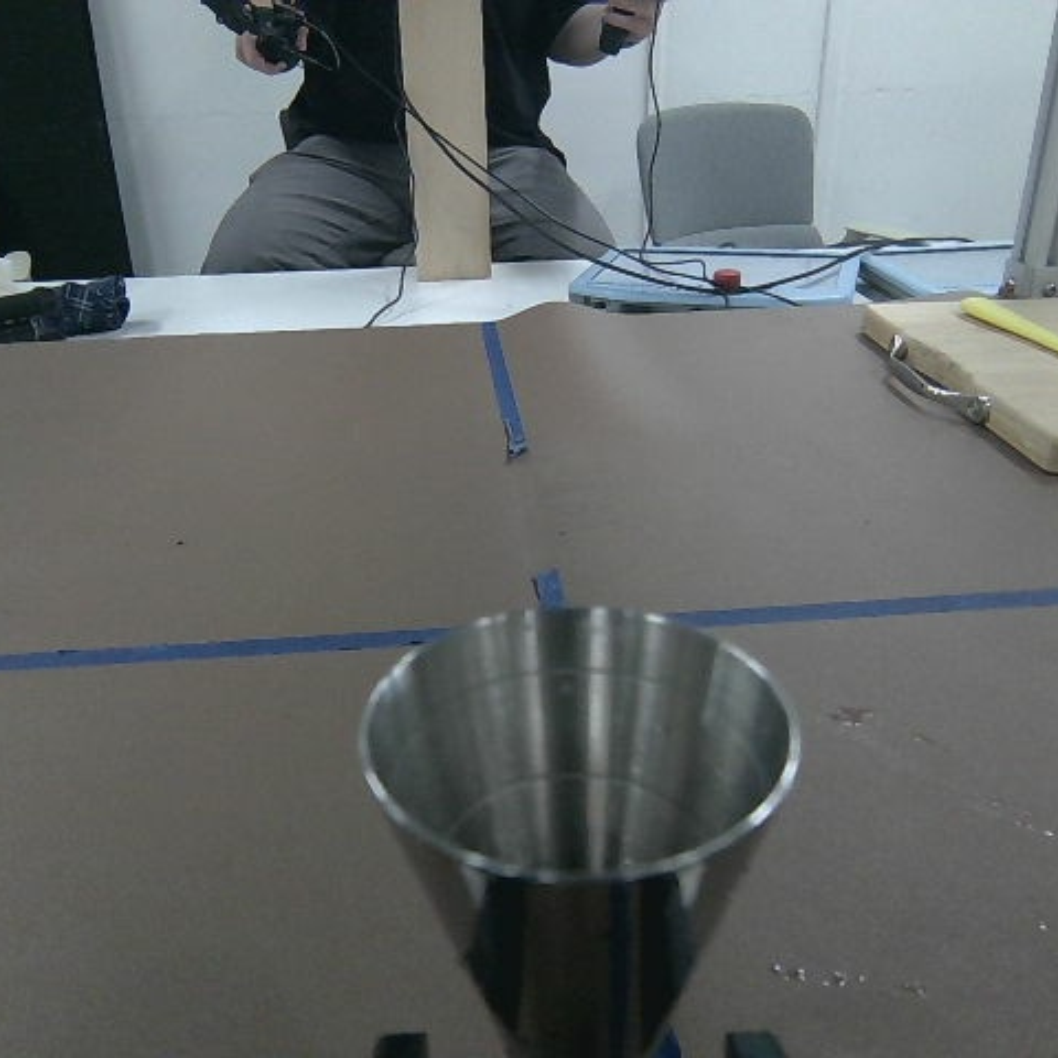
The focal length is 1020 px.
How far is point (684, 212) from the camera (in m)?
2.103
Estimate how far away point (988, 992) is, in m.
0.217
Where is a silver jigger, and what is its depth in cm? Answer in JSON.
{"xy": [578, 770], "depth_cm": 14.3}
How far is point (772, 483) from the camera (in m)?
0.456
